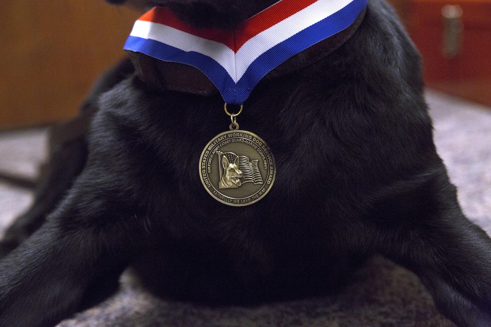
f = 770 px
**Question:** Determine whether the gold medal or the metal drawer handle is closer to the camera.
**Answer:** gold medal

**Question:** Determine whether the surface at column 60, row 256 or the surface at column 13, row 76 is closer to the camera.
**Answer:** surface at column 60, row 256

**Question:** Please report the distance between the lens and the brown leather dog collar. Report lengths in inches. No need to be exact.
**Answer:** 20

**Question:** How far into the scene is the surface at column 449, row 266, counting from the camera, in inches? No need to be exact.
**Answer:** 19

